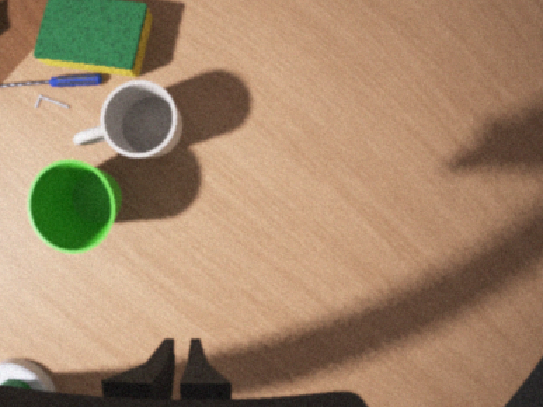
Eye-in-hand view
Operator: Does the sponge at (94, 34) sit beyond the 73 centimetres mark from the camera? Answer yes or no.
Robot: no
Operator: How much distance separates the camera from the screwdriver at (62, 82)? (Unit: cm)
Robot: 35.3
Operator: Tell me which of the spot at (148, 310) and the spot at (105, 37) sits nearer to the lens.
Robot: spot at (105, 37)
Operator: Guess how far the mug at (136, 121) is from the lens. (Unit: cm)
Robot: 37.9
